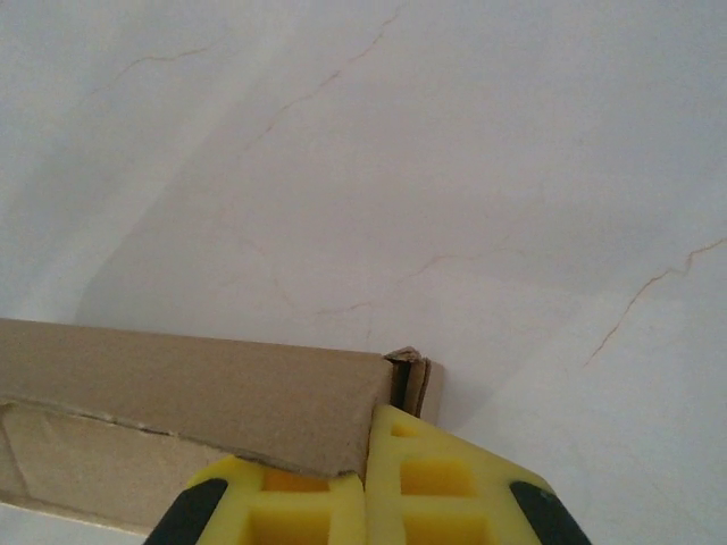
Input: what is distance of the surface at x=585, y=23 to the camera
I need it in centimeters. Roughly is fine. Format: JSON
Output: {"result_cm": 30}
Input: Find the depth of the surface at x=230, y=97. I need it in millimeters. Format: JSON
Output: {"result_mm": 353}
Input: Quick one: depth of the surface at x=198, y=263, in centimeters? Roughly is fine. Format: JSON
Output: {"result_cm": 32}
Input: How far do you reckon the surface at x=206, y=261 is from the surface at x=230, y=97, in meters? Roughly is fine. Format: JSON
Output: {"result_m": 0.14}
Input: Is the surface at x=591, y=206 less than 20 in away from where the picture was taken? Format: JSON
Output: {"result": true}
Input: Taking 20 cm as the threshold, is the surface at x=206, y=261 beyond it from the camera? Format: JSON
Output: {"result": true}
